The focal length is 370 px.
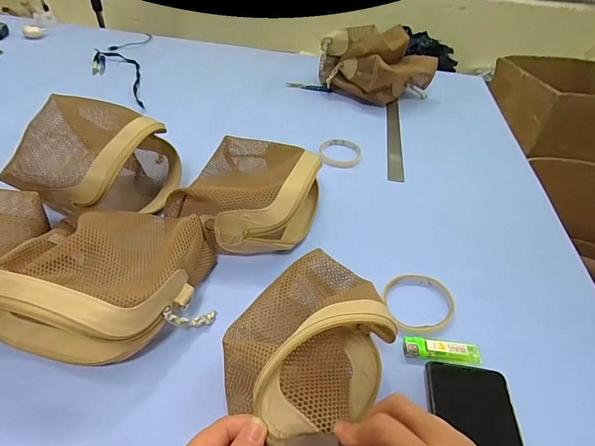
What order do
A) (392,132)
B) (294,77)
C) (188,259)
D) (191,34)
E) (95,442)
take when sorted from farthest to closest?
1. (191,34)
2. (294,77)
3. (392,132)
4. (188,259)
5. (95,442)

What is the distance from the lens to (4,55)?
0.979 meters

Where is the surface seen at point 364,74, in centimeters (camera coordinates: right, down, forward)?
(15.2, -33.5, 83.8)

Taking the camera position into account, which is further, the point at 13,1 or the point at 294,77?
the point at 13,1

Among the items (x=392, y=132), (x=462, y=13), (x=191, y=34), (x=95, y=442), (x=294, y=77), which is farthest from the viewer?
(x=191, y=34)

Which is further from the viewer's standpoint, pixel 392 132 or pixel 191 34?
pixel 191 34

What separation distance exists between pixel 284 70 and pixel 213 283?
0.766m

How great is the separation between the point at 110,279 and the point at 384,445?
0.976 ft

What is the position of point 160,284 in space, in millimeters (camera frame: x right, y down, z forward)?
(-131, 59, 364)

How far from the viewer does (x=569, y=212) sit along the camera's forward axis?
94.5 centimetres

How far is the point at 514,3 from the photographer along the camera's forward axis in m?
1.702

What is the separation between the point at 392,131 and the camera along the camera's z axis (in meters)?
0.788

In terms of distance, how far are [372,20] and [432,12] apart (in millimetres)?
294

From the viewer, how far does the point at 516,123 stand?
1.360 meters

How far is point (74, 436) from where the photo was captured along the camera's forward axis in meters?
0.321

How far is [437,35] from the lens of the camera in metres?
1.874

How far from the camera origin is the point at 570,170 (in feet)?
2.925

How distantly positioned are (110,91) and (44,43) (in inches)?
15.66

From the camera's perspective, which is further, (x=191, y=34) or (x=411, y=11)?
(x=191, y=34)

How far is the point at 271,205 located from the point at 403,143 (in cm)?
41.7

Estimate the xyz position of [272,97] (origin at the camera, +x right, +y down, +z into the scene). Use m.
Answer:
(-0.060, -0.304, 0.906)

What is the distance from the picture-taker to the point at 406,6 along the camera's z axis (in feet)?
6.000

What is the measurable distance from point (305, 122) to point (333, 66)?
20.6 centimetres
